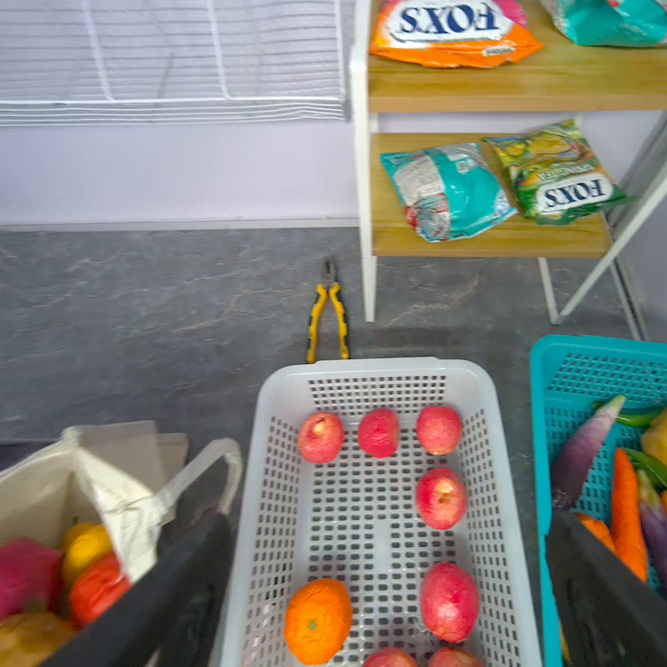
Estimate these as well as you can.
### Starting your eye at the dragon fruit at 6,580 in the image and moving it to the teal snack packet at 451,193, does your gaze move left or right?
Right.

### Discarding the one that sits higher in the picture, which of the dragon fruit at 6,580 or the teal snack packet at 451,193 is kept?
The dragon fruit.

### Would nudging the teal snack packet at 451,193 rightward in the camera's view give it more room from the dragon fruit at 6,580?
Yes.

